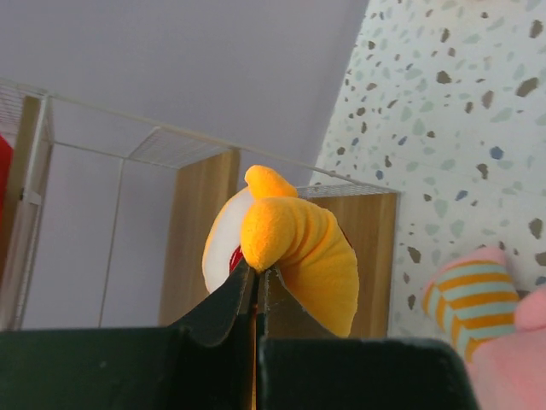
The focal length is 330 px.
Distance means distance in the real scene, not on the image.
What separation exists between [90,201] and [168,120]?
6.32 inches

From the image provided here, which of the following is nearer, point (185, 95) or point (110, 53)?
point (110, 53)

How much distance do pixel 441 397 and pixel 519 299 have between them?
32.9cm

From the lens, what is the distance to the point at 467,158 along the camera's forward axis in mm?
381

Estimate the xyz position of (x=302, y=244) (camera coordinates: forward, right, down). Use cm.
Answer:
(14.2, 1.0, 1.6)

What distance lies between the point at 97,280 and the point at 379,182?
1.460ft

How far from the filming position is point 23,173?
0.749 feet

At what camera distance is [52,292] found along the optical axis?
481mm

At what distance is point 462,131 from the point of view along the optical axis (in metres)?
0.391

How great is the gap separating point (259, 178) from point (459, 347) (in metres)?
0.247

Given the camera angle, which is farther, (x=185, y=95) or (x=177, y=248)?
(x=185, y=95)

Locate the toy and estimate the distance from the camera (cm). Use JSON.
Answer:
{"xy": [299, 248], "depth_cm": 14.2}

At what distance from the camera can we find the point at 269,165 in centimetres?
58.2

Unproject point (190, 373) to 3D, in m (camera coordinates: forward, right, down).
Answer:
(0.041, -0.011, 0.021)

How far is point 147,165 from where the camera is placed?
49.2 cm

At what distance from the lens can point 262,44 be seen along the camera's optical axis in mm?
520

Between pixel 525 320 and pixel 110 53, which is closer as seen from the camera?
pixel 525 320

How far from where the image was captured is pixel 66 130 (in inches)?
17.18
